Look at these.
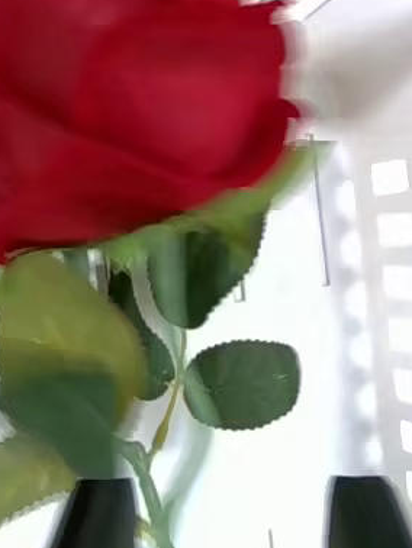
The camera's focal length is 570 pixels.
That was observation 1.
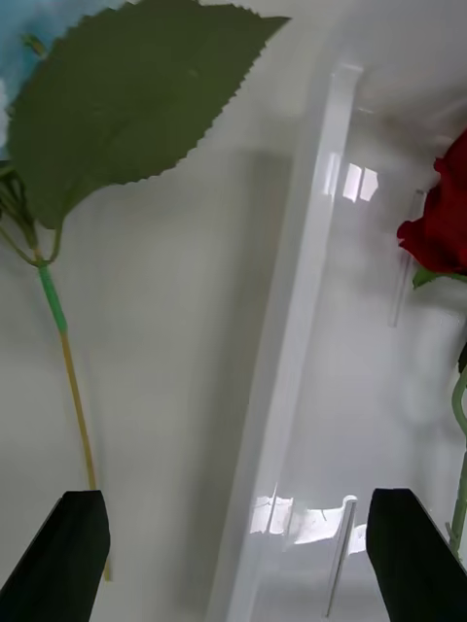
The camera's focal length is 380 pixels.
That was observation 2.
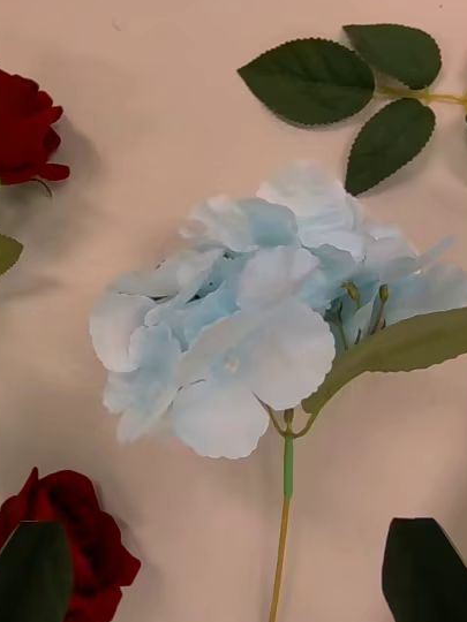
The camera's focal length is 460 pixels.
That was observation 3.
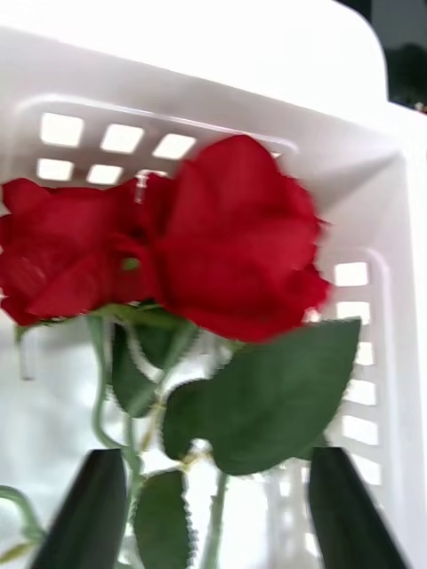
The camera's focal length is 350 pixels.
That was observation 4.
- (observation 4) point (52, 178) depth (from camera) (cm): 16.0
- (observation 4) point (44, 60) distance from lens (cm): 10.0
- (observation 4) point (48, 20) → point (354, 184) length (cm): 20.5
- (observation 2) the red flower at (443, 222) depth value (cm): 17.4
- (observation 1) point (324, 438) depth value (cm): 28.1
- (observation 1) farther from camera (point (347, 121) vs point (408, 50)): point (347, 121)
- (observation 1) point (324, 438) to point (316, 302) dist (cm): 6.5
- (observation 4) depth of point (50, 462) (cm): 19.2
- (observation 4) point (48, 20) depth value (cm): 20.5
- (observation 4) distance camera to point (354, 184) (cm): 20.2
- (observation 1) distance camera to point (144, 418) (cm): 24.5
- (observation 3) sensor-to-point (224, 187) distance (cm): 25.8
